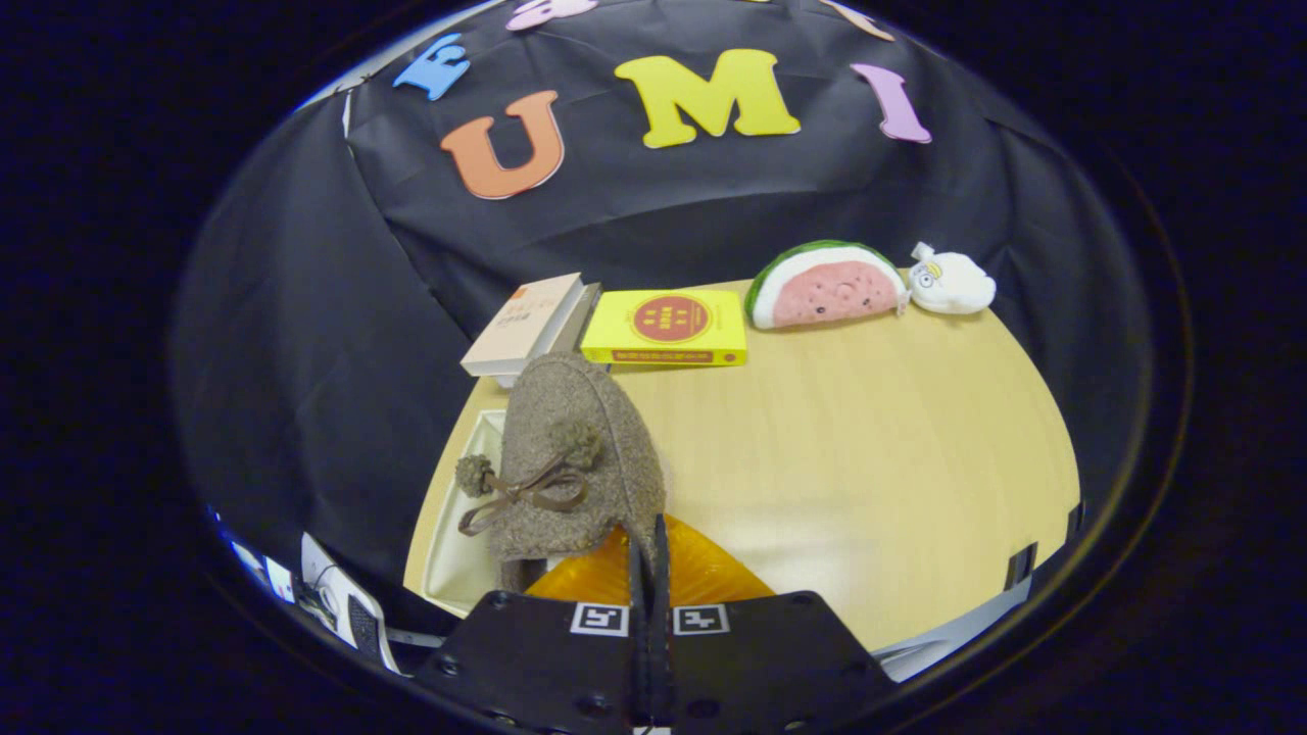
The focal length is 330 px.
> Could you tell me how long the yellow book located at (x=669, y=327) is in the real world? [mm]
265mm
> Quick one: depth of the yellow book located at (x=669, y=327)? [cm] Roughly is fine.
55cm
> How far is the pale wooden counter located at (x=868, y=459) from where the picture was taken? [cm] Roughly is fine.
35cm
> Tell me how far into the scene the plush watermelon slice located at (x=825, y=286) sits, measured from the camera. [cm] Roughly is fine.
49cm
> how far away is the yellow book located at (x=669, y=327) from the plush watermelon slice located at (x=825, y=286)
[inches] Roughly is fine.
11in
